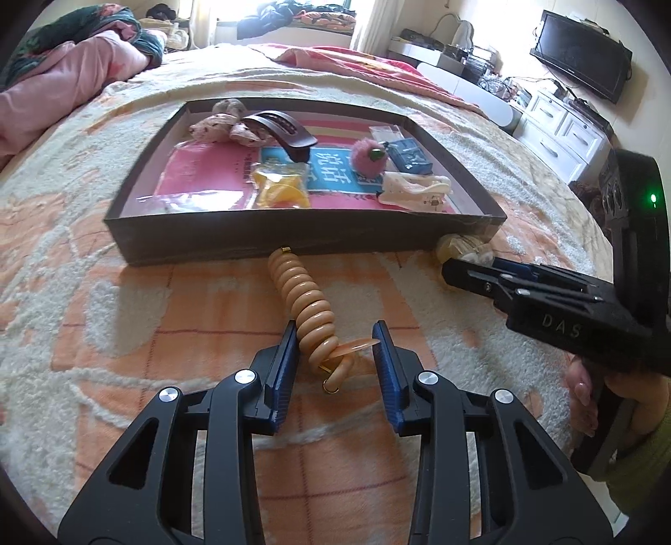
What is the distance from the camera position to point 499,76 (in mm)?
1326

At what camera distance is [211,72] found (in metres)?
0.48

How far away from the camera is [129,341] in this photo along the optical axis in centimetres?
9.8

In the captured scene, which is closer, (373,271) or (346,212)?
(346,212)

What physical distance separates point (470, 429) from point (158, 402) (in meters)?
0.10

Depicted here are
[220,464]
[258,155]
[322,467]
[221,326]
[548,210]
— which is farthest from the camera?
[548,210]

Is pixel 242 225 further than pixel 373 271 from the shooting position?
No

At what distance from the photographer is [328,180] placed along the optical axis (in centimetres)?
21.9

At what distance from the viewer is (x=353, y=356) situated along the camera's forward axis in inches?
4.05

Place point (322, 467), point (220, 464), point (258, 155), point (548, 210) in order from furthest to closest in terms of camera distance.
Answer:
point (548, 210) → point (258, 155) → point (322, 467) → point (220, 464)

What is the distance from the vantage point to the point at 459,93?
1448 mm

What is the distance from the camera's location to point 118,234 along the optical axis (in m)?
0.11

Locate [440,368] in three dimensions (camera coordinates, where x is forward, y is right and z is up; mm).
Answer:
(128, 59, -56)

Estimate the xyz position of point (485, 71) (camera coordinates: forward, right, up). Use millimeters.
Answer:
(1394, 1240, 1616)

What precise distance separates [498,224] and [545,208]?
0.27m

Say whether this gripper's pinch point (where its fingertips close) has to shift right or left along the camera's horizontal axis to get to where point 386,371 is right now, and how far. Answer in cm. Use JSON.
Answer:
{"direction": "right", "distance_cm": 1.9}

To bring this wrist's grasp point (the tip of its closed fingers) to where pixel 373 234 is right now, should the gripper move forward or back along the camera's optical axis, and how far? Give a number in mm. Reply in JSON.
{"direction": "forward", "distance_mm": 30}

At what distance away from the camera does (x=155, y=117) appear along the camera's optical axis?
280mm

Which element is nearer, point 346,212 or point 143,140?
point 346,212

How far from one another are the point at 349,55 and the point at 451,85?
0.89 metres

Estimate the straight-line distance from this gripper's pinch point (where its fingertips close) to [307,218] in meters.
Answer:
0.06

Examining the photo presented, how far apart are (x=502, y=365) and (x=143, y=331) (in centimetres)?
21.5

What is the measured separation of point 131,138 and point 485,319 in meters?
0.44

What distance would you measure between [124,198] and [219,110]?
16.9 centimetres

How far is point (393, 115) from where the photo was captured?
0.31m

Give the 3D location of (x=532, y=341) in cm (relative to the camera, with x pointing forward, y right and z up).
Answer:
(15.2, 15.5, -5.8)

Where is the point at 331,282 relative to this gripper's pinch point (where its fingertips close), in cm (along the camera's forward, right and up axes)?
(2.4, -0.2, 2.6)
